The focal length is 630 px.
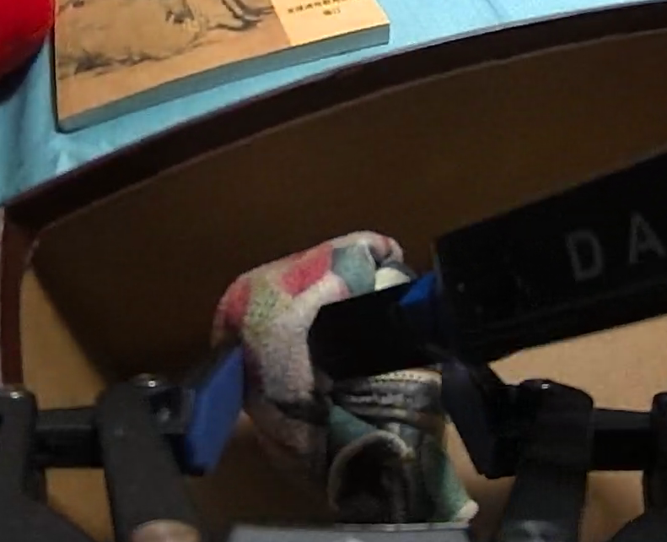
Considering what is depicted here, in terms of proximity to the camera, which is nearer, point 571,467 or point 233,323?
point 571,467

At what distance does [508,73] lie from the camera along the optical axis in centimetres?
17.9

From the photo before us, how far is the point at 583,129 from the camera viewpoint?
21.1 centimetres

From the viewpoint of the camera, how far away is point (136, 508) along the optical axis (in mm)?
68

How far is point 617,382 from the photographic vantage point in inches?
8.86

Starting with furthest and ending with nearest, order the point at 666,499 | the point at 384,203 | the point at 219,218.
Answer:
1. the point at 384,203
2. the point at 219,218
3. the point at 666,499

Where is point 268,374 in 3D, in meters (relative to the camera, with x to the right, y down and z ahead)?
(-0.015, 0.024, 0.143)

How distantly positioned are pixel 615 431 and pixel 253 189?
0.389 ft

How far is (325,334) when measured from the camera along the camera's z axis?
135mm

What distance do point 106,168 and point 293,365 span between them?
66mm

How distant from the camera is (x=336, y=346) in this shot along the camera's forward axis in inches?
5.23

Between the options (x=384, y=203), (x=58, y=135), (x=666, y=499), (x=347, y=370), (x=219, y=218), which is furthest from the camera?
(x=58, y=135)

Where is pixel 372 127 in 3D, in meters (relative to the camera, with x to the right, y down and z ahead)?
(0.011, -0.040, 0.175)

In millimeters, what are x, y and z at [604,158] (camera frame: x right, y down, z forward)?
(106, -43, 228)

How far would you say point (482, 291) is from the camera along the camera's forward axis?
0.083 meters

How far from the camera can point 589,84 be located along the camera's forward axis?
0.637 ft

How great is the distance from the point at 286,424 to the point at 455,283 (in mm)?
71

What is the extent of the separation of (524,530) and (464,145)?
15.1cm

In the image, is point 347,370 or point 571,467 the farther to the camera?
point 347,370

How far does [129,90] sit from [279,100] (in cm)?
16.8

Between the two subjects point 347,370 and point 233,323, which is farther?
point 233,323

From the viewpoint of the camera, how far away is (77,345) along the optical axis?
17.6cm

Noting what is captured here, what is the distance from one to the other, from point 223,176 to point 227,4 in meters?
0.198
